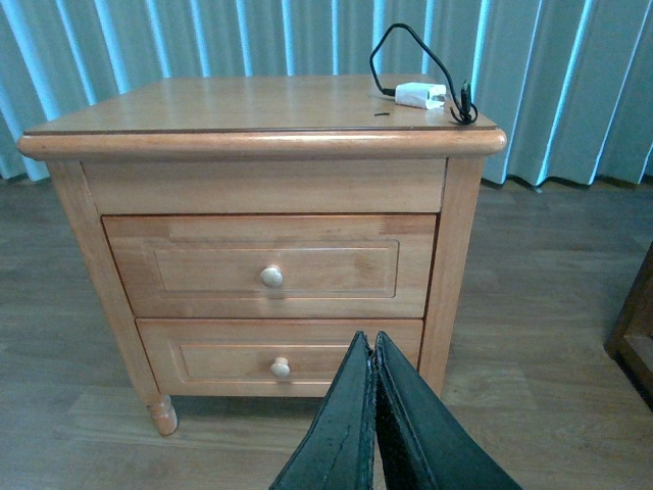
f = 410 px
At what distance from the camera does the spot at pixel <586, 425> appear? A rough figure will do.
about 66 centimetres
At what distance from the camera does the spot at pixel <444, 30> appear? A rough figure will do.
about 129 centimetres
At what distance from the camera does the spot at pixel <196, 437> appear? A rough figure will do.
about 66 centimetres
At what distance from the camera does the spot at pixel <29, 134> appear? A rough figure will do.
about 40 centimetres
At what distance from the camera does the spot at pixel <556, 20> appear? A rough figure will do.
about 125 centimetres
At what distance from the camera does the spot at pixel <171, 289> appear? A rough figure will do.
about 50 centimetres
